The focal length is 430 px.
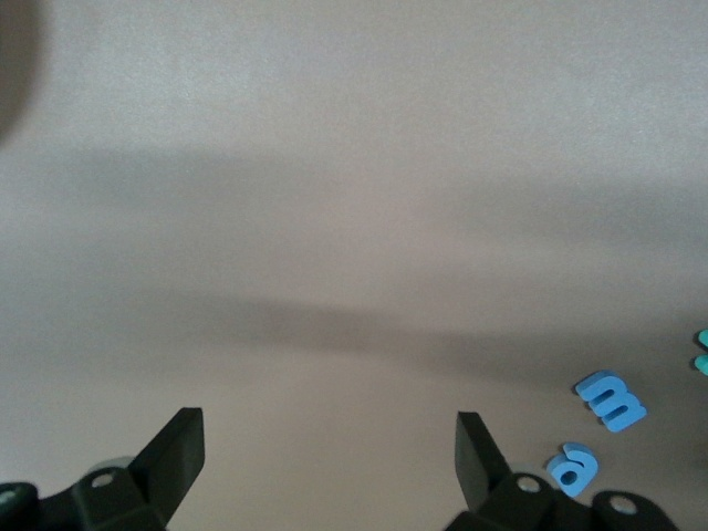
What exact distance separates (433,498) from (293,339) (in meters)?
0.149

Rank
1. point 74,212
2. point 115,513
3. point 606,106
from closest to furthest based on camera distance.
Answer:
1. point 115,513
2. point 606,106
3. point 74,212

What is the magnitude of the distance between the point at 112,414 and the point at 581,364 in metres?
0.315

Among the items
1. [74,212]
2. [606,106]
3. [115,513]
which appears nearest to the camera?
[115,513]

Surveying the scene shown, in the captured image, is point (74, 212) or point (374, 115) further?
point (74, 212)

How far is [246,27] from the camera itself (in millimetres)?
219

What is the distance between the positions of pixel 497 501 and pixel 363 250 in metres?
0.165

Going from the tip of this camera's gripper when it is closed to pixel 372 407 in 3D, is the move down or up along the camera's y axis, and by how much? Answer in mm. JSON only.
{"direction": "down", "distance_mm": 27}

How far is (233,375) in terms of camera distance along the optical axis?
282 millimetres

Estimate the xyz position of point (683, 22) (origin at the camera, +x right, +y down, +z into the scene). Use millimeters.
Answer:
(152, -115, 199)

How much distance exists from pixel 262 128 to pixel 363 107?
2.20 inches

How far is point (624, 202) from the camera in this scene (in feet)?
0.737

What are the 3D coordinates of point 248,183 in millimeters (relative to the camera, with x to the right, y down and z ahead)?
(-62, -49, 243)

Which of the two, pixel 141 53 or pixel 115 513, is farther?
pixel 141 53

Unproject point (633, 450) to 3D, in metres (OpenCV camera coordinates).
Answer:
(0.173, 0.113, 0.267)

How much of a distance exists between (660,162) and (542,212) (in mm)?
62

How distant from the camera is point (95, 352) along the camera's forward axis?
0.947 feet

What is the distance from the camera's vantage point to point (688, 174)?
0.217m

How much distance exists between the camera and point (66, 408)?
30.6 centimetres

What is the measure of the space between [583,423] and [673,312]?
0.084m

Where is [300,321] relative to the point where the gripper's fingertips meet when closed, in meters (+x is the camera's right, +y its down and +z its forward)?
(-0.025, -0.031, 0.100)

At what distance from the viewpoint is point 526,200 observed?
0.230 m

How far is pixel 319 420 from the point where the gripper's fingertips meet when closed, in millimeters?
127

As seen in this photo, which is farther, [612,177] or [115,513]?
[612,177]

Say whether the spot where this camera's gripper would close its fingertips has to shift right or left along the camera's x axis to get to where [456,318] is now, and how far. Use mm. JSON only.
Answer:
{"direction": "right", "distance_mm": 69}

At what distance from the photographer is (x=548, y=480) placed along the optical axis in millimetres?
107

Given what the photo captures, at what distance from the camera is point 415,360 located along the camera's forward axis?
0.264m
